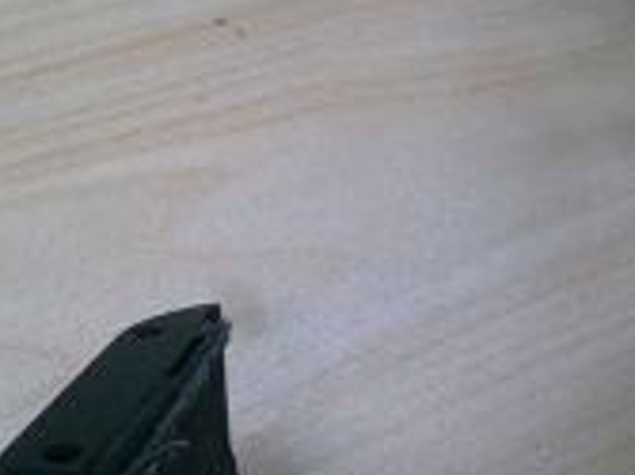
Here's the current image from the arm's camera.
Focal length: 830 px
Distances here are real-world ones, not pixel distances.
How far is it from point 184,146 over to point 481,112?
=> 2 in.
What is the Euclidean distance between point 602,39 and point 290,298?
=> 3 in.
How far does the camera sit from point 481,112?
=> 6 in.
